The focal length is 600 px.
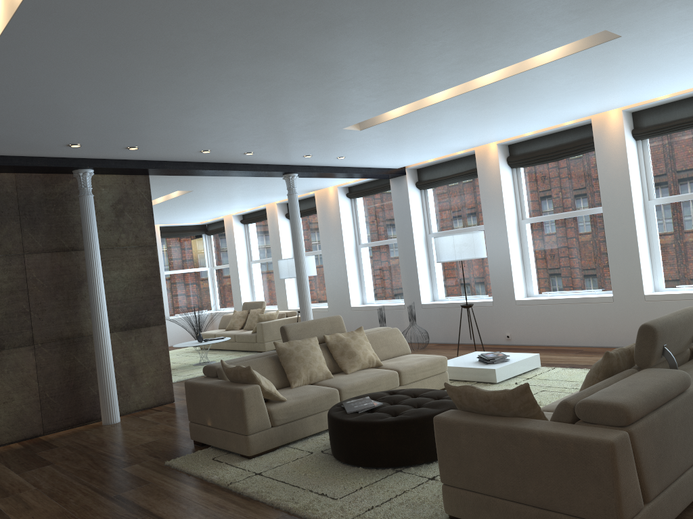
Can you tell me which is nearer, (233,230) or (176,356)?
(176,356)

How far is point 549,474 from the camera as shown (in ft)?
9.14

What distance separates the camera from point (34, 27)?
11.0 ft

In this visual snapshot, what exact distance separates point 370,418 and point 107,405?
150 inches

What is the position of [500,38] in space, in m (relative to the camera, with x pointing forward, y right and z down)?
(4.42, 1.13, -1.63)

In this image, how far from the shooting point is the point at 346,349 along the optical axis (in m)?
6.11

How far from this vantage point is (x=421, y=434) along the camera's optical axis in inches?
164

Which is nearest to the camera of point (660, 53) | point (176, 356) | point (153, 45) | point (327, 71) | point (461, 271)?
point (153, 45)

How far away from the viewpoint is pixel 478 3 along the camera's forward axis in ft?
12.3

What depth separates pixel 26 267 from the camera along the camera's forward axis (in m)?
6.59

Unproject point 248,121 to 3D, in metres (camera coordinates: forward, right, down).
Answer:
(5.95, -0.97, -1.37)

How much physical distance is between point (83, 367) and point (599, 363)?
569cm

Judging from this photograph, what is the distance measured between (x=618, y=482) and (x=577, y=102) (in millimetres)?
5213

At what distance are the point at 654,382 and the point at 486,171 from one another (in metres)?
6.35

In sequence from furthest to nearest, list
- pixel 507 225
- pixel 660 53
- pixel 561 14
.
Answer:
pixel 507 225 > pixel 660 53 > pixel 561 14

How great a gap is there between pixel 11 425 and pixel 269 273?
8.04m

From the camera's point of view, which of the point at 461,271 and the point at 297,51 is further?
the point at 461,271

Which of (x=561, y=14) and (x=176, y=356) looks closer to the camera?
(x=561, y=14)

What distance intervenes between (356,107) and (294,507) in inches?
148

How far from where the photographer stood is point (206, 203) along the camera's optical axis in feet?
38.2

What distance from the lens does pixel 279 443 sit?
4.95 m

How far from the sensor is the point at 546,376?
6.50m

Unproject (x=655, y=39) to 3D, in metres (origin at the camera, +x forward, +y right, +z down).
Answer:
(4.86, 2.50, -1.78)
